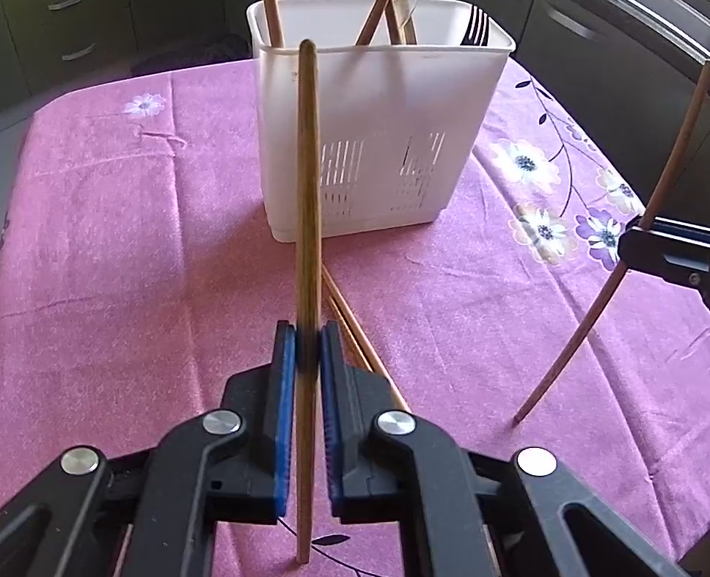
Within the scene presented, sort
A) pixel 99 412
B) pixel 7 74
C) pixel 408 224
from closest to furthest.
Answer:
pixel 99 412 < pixel 408 224 < pixel 7 74

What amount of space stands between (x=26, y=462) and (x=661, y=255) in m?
0.344

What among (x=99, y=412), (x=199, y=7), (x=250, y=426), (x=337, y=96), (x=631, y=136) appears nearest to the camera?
(x=250, y=426)

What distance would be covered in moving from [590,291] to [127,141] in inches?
16.37

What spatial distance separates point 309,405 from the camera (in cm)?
12.6

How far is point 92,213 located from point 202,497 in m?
0.315

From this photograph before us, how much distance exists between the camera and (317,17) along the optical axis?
0.223m

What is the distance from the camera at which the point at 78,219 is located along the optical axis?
0.302 meters

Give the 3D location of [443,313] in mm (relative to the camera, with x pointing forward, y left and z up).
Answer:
(304, -60, -18)

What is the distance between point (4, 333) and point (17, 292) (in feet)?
0.112

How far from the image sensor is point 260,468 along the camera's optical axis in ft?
0.246

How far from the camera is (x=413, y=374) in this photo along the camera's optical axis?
0.278 metres

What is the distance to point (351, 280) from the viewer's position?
1.013 feet

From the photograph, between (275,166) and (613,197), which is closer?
(275,166)

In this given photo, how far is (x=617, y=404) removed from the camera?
281mm

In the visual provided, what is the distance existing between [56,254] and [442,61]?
29.4cm

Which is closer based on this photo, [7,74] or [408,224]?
[408,224]

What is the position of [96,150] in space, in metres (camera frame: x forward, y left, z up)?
(0.342, 0.231, 0.119)

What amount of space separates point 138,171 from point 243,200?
3.89 inches

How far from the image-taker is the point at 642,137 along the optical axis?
0.651 m

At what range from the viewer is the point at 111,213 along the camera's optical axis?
0.309m

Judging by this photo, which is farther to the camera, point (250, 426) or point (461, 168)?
point (461, 168)

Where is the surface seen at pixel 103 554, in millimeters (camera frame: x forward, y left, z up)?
(58, 40, -48)
